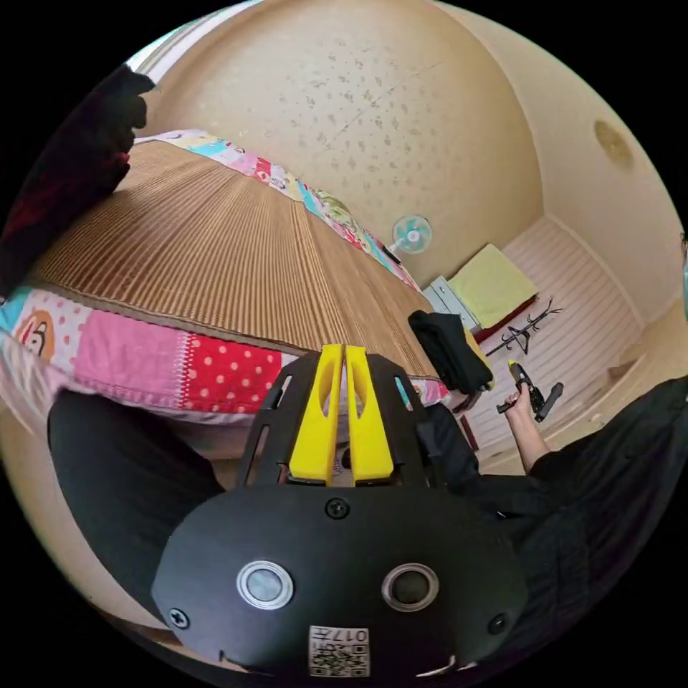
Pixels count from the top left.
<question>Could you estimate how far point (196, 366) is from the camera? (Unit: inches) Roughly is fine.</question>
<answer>8 in</answer>
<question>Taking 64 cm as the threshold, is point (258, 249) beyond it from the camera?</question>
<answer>no</answer>
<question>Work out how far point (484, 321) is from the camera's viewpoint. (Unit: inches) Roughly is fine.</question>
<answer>91 in</answer>
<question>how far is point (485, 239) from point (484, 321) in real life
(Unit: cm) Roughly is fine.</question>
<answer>124 cm</answer>
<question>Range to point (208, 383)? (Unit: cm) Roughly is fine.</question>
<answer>21 cm</answer>
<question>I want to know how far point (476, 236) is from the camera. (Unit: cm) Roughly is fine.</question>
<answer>219 cm</answer>
